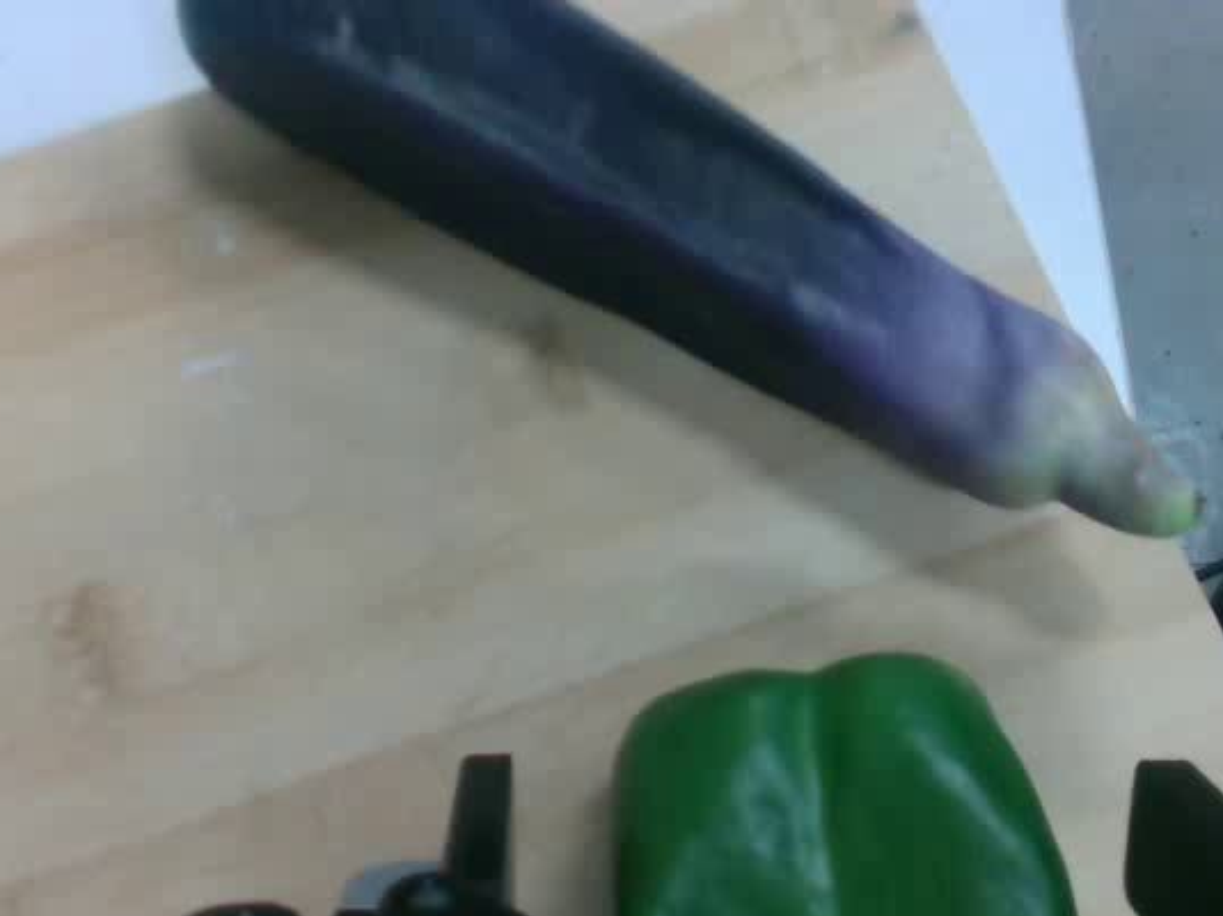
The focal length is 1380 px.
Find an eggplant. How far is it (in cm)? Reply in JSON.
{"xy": [653, 230], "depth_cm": 23.0}
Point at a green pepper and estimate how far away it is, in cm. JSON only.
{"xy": [841, 836], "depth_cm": 18.1}
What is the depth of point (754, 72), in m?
0.271
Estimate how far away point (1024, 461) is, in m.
0.224
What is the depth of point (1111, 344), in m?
0.257
